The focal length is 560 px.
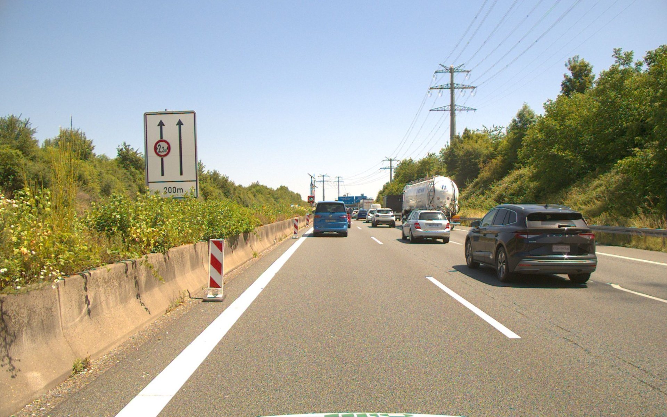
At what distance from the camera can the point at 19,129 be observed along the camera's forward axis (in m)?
54.9

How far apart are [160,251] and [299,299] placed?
243 cm

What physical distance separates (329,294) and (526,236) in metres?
4.14

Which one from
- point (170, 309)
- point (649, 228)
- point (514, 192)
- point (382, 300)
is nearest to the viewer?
point (170, 309)

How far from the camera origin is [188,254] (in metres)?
10.0

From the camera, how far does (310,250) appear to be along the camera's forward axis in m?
20.5

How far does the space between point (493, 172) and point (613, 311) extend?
215 feet

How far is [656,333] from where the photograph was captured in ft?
23.0

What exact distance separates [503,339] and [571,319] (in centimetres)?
174

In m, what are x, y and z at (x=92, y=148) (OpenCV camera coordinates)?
(-30.32, -6.66, 68.92)

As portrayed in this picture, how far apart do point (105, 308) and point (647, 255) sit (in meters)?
18.1

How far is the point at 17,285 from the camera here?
16.2 feet

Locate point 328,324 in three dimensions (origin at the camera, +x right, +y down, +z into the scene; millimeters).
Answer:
(-139, 1510, 7453)

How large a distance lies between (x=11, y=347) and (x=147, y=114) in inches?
384

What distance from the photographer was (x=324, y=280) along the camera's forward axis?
11.9m

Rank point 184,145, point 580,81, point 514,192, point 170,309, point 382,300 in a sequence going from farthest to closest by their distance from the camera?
point 580,81, point 514,192, point 184,145, point 382,300, point 170,309

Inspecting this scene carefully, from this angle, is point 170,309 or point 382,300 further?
point 382,300

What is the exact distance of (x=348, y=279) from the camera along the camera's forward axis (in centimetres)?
1196

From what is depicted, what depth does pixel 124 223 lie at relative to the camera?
8.12 metres

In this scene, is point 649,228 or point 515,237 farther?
point 649,228

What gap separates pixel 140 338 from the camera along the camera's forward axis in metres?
6.56

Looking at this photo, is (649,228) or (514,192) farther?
(514,192)

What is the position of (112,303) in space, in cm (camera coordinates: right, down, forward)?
(-257, 107, 638)
